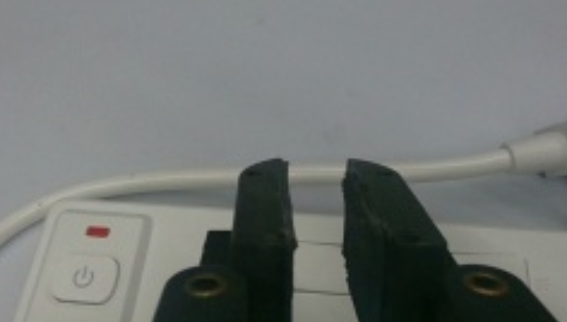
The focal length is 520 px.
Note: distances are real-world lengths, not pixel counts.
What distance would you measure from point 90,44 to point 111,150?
5.7 cm

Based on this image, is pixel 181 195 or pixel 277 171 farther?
pixel 181 195

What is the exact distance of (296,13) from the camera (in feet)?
0.736

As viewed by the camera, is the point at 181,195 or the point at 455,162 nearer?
the point at 455,162

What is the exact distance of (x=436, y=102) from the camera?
197 millimetres

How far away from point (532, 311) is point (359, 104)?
13.9cm

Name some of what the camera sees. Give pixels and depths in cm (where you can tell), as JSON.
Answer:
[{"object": "round power button", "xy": [82, 277], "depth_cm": 14.0}, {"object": "small red light", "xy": [97, 234], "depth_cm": 14.7}, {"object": "white cord", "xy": [159, 181]}]

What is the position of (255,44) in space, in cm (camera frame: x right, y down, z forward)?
(-1.2, -4.8, 21.7)

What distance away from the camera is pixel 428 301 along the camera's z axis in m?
0.075

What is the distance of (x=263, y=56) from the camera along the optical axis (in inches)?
8.40

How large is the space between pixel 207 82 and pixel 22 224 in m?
0.085

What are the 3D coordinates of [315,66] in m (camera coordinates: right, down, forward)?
(0.013, -0.038, 0.209)

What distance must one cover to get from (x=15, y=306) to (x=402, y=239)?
5.51 inches

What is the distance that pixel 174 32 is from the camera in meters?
0.223

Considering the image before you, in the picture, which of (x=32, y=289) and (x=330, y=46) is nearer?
(x=32, y=289)

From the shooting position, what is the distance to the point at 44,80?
0.214 metres

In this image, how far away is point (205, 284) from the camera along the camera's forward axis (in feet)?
0.240

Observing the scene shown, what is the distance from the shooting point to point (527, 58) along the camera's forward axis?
205mm
